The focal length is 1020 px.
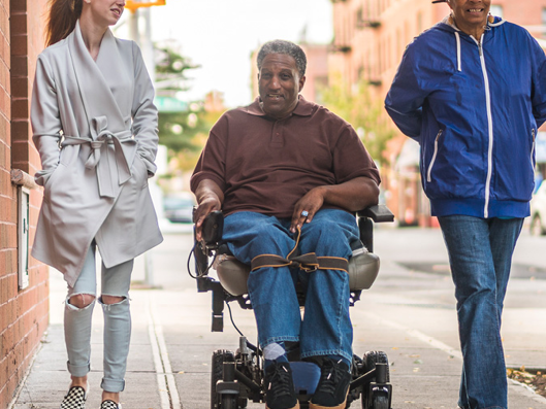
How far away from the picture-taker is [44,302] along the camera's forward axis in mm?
7445

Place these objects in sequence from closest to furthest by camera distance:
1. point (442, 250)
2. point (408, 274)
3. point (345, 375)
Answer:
point (345, 375) < point (408, 274) < point (442, 250)

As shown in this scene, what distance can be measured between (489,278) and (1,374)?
2.28 meters

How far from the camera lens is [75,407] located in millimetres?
4520

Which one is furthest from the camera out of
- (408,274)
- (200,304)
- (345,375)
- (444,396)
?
(408,274)

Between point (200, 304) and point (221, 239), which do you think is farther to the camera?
point (200, 304)

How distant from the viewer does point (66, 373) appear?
18.9 ft

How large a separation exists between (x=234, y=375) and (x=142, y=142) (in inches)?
44.3

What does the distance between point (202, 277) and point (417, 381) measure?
1.84m

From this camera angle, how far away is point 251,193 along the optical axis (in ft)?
16.0

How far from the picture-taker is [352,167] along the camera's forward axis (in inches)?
193

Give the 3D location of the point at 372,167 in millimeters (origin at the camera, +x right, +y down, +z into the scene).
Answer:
(481, -180, 4939)

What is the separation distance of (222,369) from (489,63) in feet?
6.22

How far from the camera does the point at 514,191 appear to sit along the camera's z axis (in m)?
4.72

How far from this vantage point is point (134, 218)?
15.0 feet

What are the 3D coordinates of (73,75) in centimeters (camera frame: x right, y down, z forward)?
(-88, -57, 452)

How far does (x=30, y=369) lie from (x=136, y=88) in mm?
2042

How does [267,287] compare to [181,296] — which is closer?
[267,287]

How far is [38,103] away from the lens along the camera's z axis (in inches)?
177

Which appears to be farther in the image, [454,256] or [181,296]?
[181,296]

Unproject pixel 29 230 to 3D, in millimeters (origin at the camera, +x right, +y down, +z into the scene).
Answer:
(-1481, 157, 6214)

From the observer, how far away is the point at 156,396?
5221 mm

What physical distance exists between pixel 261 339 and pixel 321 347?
257 millimetres
